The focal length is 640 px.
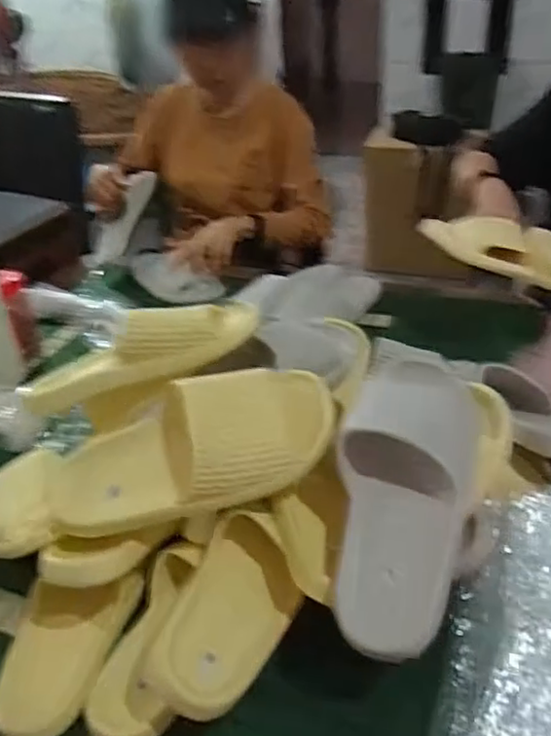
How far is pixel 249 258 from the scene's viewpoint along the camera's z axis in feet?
4.326

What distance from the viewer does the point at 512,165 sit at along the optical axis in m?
1.166

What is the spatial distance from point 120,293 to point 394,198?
1.422 meters

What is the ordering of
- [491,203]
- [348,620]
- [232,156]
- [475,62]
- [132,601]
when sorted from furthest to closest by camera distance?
[475,62]
[232,156]
[491,203]
[132,601]
[348,620]

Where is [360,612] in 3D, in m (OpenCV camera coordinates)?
(0.065, 0.186, 0.490)

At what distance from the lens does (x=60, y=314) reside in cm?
110.2

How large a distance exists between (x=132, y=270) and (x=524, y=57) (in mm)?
1599

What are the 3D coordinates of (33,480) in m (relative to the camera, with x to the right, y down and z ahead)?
(-0.220, 0.102, 0.590)

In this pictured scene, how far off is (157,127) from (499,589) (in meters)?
1.134

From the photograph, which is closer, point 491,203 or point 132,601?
point 132,601

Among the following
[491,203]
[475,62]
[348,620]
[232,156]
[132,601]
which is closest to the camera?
[348,620]

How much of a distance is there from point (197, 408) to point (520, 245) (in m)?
0.589

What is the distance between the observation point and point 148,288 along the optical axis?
1.187 meters

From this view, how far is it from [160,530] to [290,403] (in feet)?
0.571

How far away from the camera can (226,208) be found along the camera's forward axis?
4.247ft

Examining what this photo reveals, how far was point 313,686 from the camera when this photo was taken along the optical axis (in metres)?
0.532

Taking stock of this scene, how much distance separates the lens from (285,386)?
56.0 centimetres

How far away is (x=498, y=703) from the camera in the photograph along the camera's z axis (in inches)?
19.14

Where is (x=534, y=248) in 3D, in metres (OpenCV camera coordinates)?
(0.364, -0.167, 0.894)

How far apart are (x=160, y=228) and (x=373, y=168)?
1127 mm

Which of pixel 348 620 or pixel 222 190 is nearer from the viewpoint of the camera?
pixel 348 620

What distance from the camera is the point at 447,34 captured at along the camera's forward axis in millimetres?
2177

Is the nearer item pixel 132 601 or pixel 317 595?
pixel 317 595
